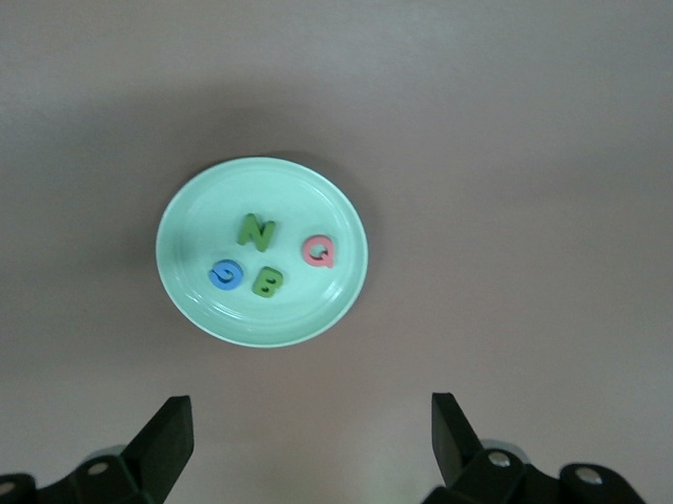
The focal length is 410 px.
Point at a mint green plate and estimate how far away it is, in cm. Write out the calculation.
Pixel: (281, 191)
Opposite edges: (156, 252), (367, 252)
Span in pixels = 367 - 156 = 211 px
Physical span: about 19.7 cm
Depth = focal length * physical span / span in pixels = 410 * 19.7 / 211 = 38.3 cm
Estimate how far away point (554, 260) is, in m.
0.446
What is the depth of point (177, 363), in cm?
45.6
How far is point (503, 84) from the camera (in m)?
0.367
